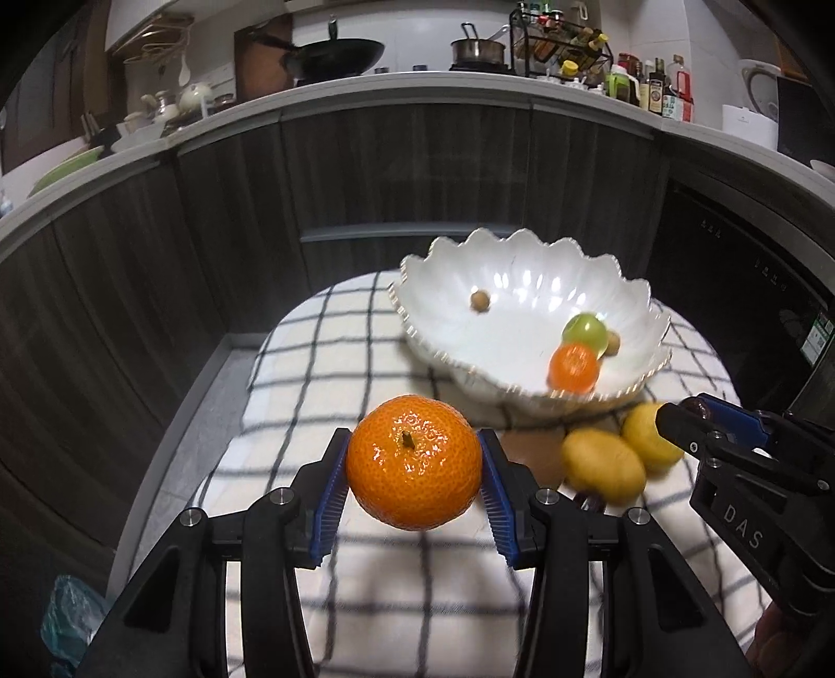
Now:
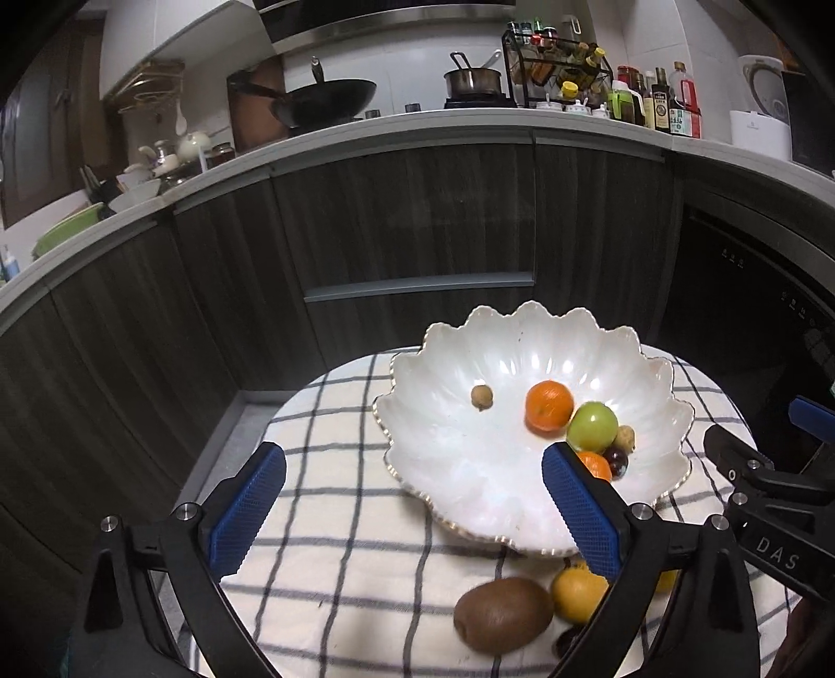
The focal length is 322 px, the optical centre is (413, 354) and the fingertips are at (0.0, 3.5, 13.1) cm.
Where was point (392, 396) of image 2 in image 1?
[404, 287]
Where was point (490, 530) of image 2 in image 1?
[504, 380]
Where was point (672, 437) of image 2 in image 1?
[649, 342]
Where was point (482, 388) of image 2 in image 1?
[481, 294]
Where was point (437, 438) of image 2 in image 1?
[442, 329]
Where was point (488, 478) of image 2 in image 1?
[491, 359]
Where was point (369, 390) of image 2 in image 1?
[374, 298]
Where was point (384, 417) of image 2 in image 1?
[399, 298]
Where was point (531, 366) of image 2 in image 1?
[522, 283]
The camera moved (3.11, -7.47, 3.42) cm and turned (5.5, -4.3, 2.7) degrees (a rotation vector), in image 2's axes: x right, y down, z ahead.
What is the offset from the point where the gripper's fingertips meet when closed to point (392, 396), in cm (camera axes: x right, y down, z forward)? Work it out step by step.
Match in image 1: (404, 287)
Lens distortion: small
Without the rotation = (404, 287) rotated by (-5.5, 4.3, -2.7) degrees = (426, 319)
Shift in y = 319 - 396 = -77 px
Pixels from centre = 319 - 354 = -35 px
Depth = (focal length * move down - pixels from centre * move ahead) / shift = (322 * (-7.47) - (-35) * 3.42) / (-77) = (-2405.34 - (-119.7)) / (-77) = -2285.64 / (-77) = 29.7 cm
Right of the camera = (x - centre x) * depth / focal length = (392 - 413) * 29.7 / 322 = -1.9 cm
Down from the camera = (y - centre y) * depth / focal length = (396 - 354) * 29.7 / 322 = 3.9 cm
From the fingertips = (right, down, depth) - fingertips = (-1.9, 3.9, 29.7) - (0.0, 3.5, 13.1) = (-1.9, 0.4, 16.6) cm
Between the fingers? no
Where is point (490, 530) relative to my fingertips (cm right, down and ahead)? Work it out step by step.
Match in image 1: (504, 380)
Lens distortion: too large to triangulate
Depth by eye: about 19.5 cm
Right of the camera: about 5.4 cm
Down from the camera: about 12.3 cm
From the fingertips = (right, down, depth) - fingertips = (5.4, 12.3, 19.5) - (0.0, 3.5, 13.1) = (5.4, 8.8, 6.4) cm
Between the fingers? no
